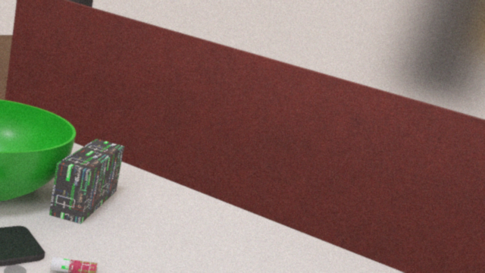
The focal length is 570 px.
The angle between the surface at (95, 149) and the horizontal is 0 deg.
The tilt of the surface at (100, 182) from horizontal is 90 deg.
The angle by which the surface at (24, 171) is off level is 79 deg.
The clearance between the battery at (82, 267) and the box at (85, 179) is 113 mm.
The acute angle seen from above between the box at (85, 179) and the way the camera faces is 5 deg.
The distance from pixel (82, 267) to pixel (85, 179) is 140 mm.
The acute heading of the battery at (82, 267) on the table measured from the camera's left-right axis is 7 deg.
